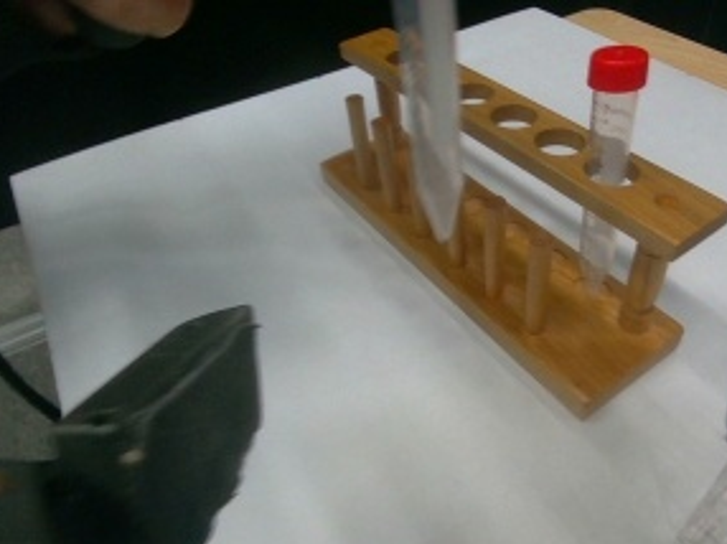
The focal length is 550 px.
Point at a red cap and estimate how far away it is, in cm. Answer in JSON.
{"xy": [616, 62], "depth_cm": 19.3}
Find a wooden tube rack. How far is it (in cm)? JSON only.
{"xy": [588, 336], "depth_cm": 25.9}
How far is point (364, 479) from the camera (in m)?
0.232
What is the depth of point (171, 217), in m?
0.365
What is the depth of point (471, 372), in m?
0.267
